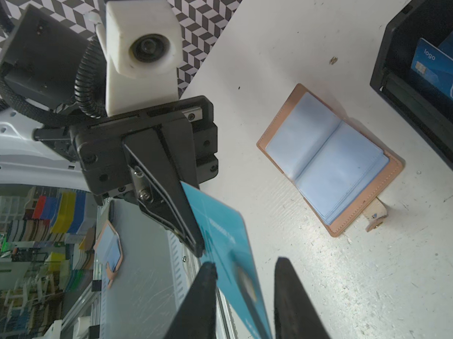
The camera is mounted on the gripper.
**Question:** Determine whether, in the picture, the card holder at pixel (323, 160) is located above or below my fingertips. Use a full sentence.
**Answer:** The card holder at pixel (323, 160) appears above the fingertips in the picture.

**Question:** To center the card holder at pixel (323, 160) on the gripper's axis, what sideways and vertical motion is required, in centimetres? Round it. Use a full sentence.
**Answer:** The alignment correction needed for the card holder at pixel (323, 160) in the gripper's frame is 12 cm right and 7 cm down.

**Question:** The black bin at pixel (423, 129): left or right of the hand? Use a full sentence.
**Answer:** To bring the tool in line with the black bin at pixel (423, 129), nudge it right.

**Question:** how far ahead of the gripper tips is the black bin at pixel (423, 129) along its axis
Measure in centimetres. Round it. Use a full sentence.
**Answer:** The approach-axis offset between the TCP and the black bin at pixel (423, 129) is 12 cm.

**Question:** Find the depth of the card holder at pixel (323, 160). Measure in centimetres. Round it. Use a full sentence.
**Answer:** The estimated depth of the card holder at pixel (323, 160) from the camera is 30 cm.

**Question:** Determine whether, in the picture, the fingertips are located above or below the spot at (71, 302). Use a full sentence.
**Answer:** In the picture, the fingertips are above the spot at (71, 302).

